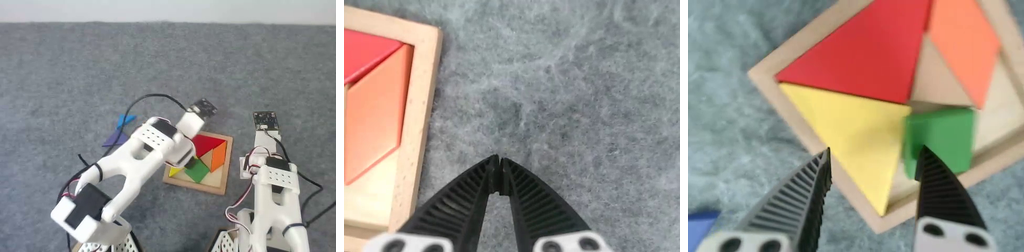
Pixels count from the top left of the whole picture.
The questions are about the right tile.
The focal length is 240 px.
Operator: What depth would a depth sensor at the camera report for the yellow triangle at x=851, y=126? No need to be exact.
Robot: I'd say 12 cm.
Operator: Camera-to-green square at x=942, y=136 range? No need to be exact.
Robot: Around 12 cm.
Operator: Estimate the camera's range to the red triangle at x=866, y=47. No need to be exact.
Robot: I'd estimate 11 cm.
Operator: Tell me how far into the scene pixel x=976, y=141 sits, measured from the camera. No need to be exact.
Robot: 13 cm.
